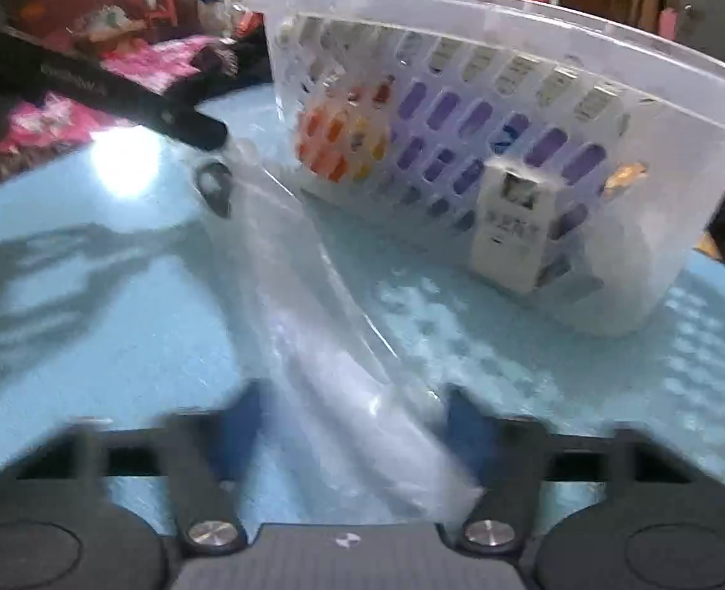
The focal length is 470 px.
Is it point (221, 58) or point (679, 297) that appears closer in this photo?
point (679, 297)

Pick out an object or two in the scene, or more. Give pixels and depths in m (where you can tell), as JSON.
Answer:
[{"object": "basket", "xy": [519, 144], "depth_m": 0.173}, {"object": "white label", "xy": [513, 232], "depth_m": 0.195}, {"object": "clear plastic bag", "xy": [310, 302]}]

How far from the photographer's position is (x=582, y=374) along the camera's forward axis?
18.4 centimetres

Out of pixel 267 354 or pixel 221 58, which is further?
pixel 221 58

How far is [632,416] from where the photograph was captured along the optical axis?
0.548 feet

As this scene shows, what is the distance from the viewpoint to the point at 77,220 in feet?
0.86

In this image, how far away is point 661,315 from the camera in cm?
21.5

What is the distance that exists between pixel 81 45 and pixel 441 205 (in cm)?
289.8

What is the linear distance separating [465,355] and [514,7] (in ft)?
0.84

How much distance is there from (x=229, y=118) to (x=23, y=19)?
277.8 cm

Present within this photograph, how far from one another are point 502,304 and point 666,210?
0.297 ft

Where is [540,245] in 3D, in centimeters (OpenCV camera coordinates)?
(7.4, -2.0, 18.8)

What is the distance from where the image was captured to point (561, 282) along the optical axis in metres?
0.19

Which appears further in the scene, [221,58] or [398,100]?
[221,58]

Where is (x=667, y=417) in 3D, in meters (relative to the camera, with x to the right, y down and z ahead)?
(0.129, 0.052, 0.166)

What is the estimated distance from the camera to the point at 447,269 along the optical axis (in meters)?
0.24

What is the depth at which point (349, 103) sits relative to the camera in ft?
0.74

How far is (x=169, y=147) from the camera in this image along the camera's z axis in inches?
13.77
